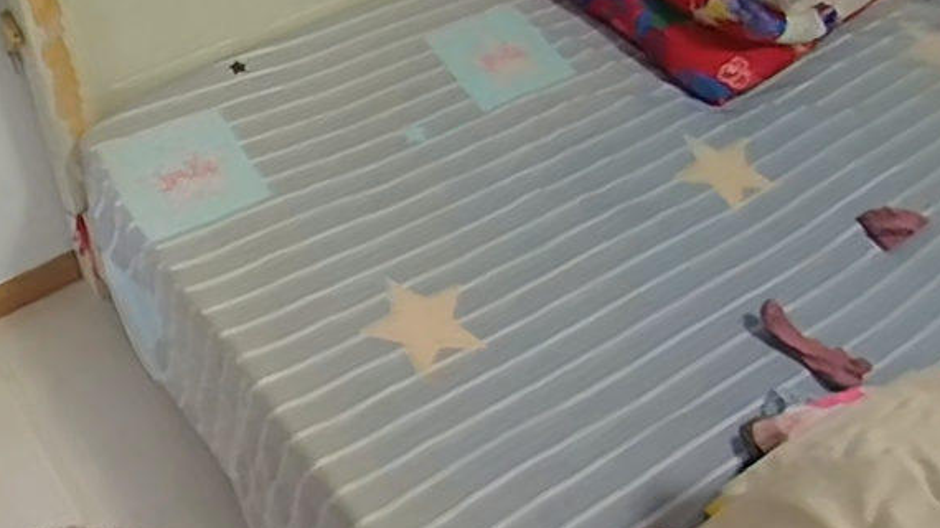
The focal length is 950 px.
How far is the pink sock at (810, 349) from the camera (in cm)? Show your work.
Opposite edges: (758, 316), (862, 385)
Physical span ≈ 17.0 cm
Span in the image = √((862 − 758)² + (385 − 316)²) = 125 px
Depth = focal length × physical span ÷ span in the image = 950 × 17.0 ÷ 125 = 129.2 cm
